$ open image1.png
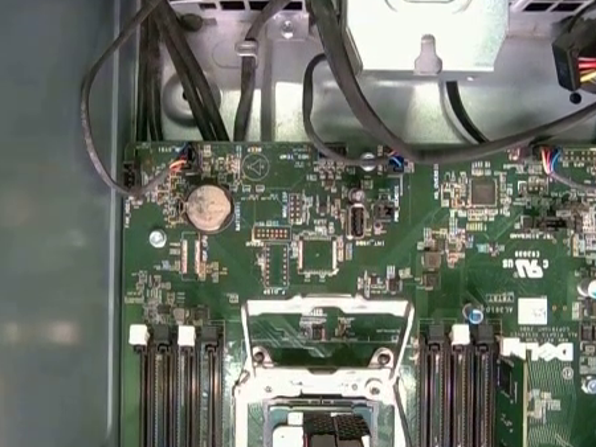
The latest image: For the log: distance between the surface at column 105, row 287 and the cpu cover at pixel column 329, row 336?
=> roughly 10 centimeters
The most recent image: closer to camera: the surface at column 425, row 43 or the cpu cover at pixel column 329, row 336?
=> Looks like the surface at column 425, row 43.
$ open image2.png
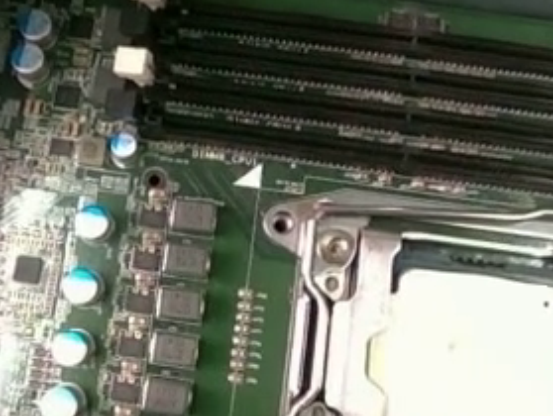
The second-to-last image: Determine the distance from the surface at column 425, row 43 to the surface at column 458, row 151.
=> Around 8 centimeters, point to point.
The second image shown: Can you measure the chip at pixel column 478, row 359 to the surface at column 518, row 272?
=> Close to 2 centimeters.
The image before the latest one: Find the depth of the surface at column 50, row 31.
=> 17 centimeters or so.
